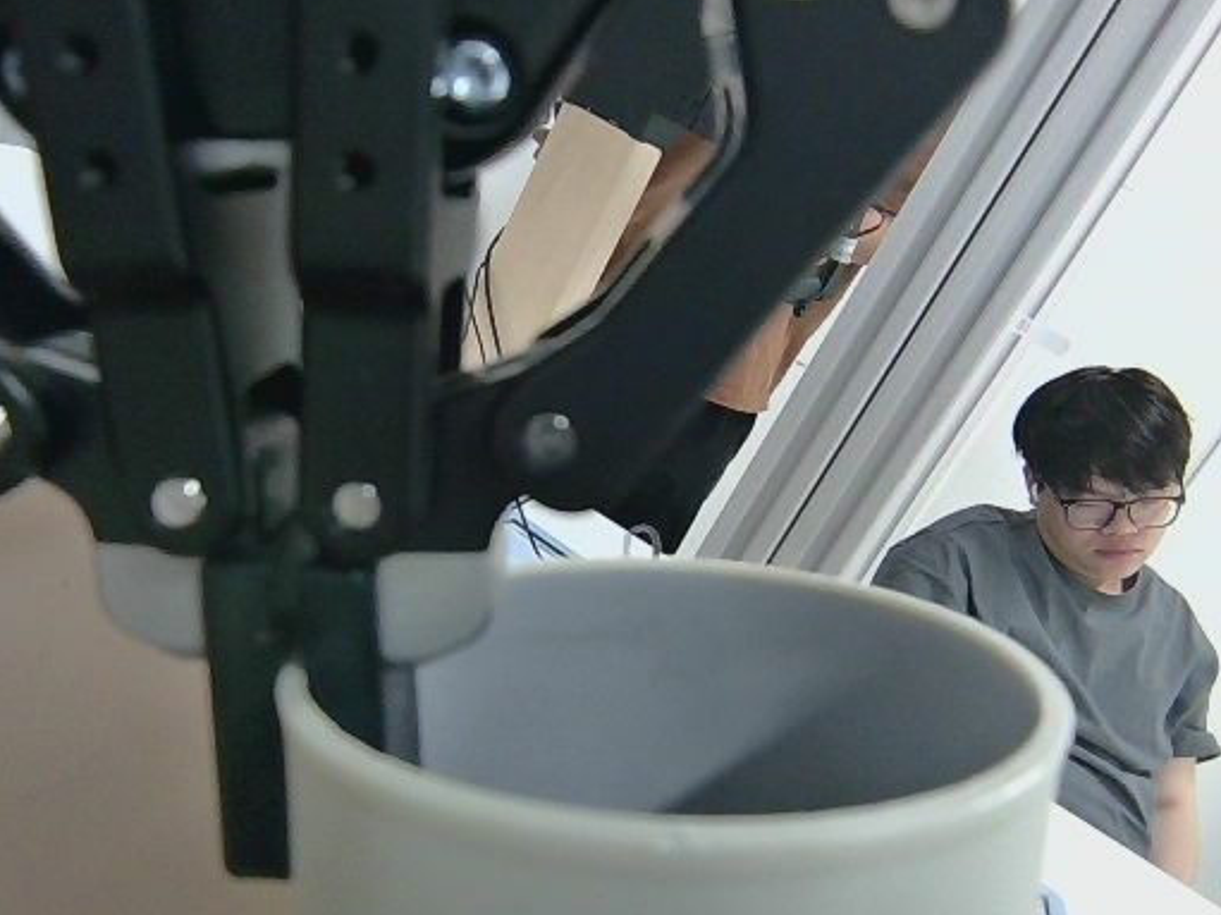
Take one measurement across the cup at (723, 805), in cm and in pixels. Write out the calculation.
Real span ~ 6.9 cm
Edge pixels: (290, 805), (1050, 805)
Span in pixels = 1050 - 290 = 760 px
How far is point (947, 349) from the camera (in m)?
0.464
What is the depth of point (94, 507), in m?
0.110
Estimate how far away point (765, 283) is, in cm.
9.5
